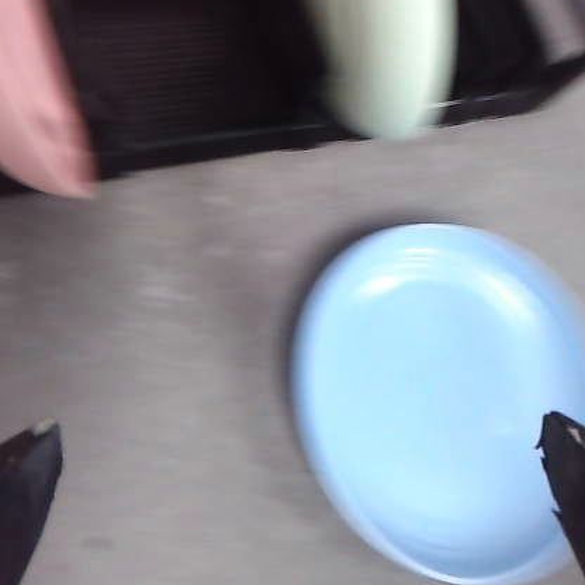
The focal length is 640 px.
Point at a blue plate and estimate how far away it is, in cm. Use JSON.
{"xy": [440, 341], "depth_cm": 38.9}
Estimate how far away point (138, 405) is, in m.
0.325
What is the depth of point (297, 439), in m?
0.349
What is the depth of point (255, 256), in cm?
37.1
